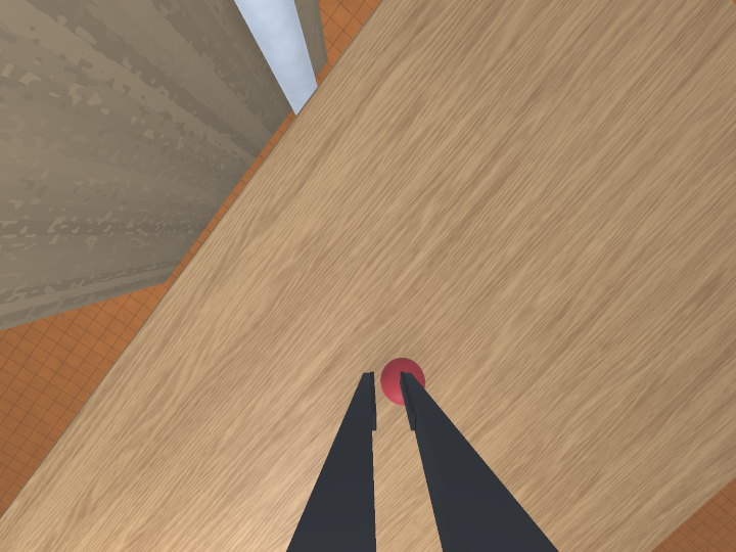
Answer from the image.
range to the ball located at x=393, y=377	23 centimeters
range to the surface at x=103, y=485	28 centimeters
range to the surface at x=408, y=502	29 centimeters
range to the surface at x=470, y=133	23 centimeters
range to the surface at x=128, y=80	41 centimeters
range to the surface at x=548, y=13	22 centimeters
